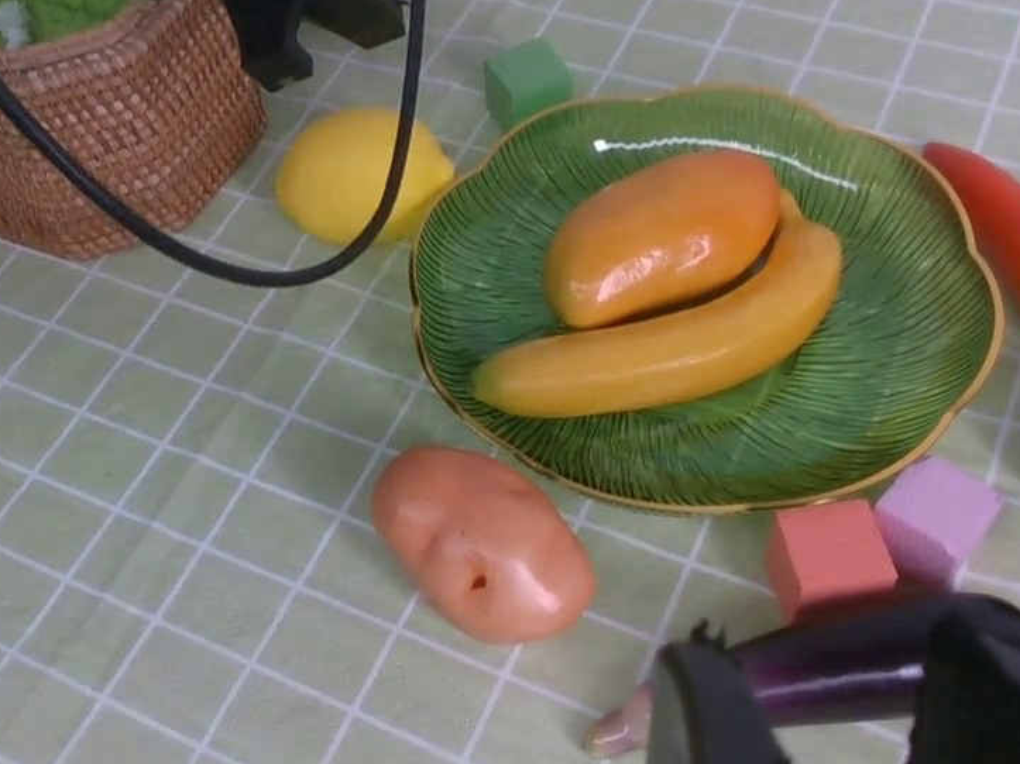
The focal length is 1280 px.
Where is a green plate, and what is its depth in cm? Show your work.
Pixel: (786, 443)
Endpoints: (415, 325), (990, 275)
Span in pixels = √((990 - 415)² + (325 - 275)²) = 577 px
True span ≈ 24.7 cm
Depth = focal length · true span / span in pixels = 1280 · 24.7 / 577 = 54.8 cm
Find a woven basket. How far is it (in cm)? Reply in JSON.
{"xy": [141, 90], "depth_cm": 59.6}
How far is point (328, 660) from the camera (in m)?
0.526
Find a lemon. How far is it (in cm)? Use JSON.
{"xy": [342, 151], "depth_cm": 63.6}
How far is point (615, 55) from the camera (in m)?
0.723
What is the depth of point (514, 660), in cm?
51.6
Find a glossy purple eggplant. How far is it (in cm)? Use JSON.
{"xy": [831, 668], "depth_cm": 45.7}
